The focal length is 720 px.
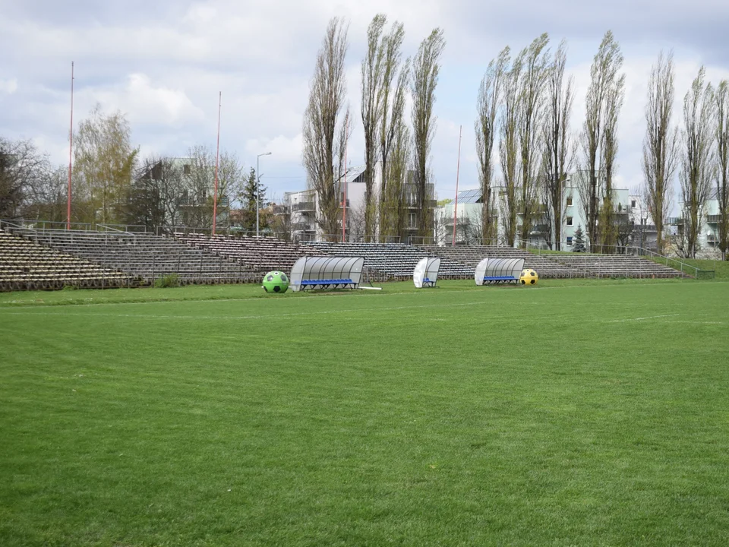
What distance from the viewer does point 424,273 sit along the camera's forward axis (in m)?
37.4

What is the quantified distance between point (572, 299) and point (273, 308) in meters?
11.8

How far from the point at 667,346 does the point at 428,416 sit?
23.8 ft

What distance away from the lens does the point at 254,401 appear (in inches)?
321

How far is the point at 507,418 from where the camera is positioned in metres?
7.35

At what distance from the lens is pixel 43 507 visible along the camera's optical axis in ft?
16.0

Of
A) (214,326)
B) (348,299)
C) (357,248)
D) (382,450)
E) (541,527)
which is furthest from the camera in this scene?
(357,248)

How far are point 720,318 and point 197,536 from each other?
1695 centimetres

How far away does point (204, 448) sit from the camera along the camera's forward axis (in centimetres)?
624

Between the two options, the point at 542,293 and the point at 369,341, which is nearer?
the point at 369,341

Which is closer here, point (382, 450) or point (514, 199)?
point (382, 450)

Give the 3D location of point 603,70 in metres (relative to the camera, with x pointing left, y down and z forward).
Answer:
(-20.49, -17.43, 61.52)

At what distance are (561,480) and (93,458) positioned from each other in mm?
3737

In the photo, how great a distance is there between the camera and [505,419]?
7321 millimetres

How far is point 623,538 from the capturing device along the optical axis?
439 centimetres

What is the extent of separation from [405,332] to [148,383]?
7.02m

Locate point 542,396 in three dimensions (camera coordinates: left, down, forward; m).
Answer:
(-2.09, 1.45, 8.41)

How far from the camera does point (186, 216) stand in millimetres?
65703

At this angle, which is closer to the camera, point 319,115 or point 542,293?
point 542,293

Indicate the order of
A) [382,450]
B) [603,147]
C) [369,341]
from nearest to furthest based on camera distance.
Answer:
[382,450] → [369,341] → [603,147]

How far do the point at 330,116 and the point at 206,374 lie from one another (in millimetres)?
46740

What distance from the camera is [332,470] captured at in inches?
223

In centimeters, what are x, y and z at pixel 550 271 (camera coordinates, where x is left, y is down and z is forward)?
(-1371, -14, 5280)
